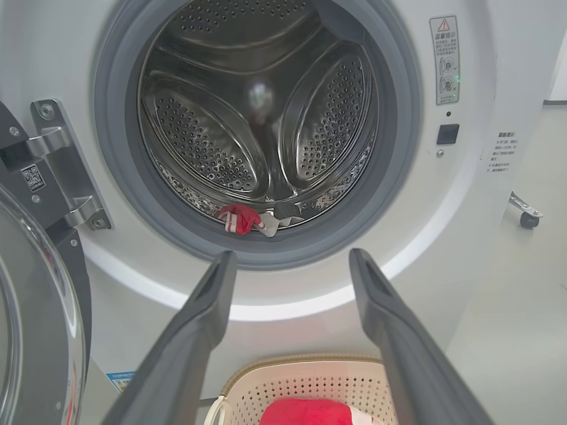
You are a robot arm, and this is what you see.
Q1. Distance from camera: which is greater, point column 556, row 265 or point column 442, row 143?
A1. Point column 556, row 265

Q2. From this vantage point, how far off is point column 147, row 273? Round it.
A2. 36 centimeters

Q3. I'd like the distance from the camera to point column 327, row 325. Round it.
A3. 41 centimeters

